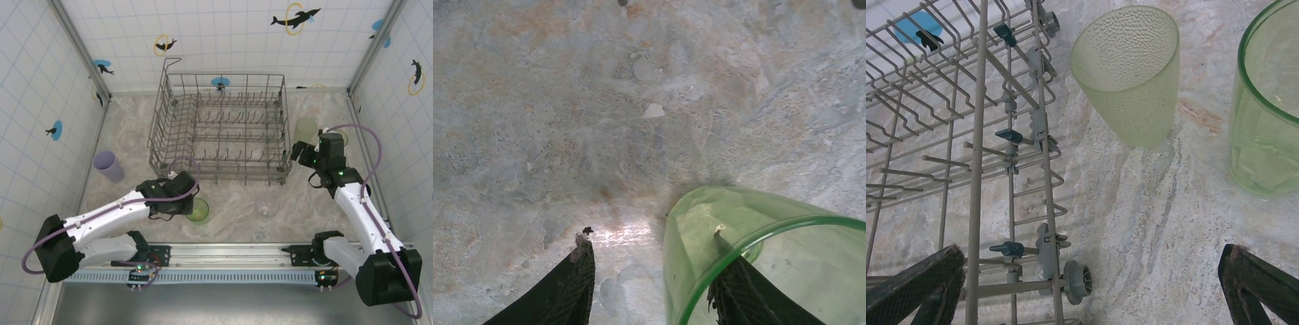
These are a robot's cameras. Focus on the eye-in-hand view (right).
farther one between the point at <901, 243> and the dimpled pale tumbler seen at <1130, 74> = point at <901, 243>
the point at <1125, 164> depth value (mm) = 277
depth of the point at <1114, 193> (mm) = 270
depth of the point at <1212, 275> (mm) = 215
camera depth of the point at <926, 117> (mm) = 423
